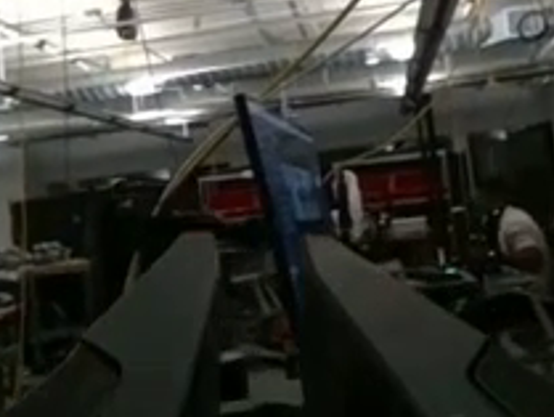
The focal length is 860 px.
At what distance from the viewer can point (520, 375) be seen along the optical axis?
74mm

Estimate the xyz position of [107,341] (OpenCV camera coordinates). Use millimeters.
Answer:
(-15, 12, 76)

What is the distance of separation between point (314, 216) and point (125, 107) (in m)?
4.34

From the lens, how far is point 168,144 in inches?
224.52

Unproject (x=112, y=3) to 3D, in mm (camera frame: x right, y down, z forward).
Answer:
(-1044, -1289, 5273)

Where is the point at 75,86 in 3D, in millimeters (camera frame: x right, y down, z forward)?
(-1361, -818, 5633)

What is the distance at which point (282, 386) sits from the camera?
1.55 m

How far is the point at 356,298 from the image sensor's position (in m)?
0.09

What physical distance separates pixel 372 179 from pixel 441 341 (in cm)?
531.5

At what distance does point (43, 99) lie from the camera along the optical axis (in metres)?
5.50

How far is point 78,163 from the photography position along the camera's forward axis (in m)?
5.62

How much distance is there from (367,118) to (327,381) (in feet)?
17.99

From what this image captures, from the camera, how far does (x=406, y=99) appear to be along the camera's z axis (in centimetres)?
540.1

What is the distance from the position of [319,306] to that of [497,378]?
2.4 centimetres

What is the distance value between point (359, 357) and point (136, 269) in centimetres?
127.9

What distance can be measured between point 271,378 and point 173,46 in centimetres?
439.2

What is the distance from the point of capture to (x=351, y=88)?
5.45m

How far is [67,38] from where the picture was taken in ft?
18.18
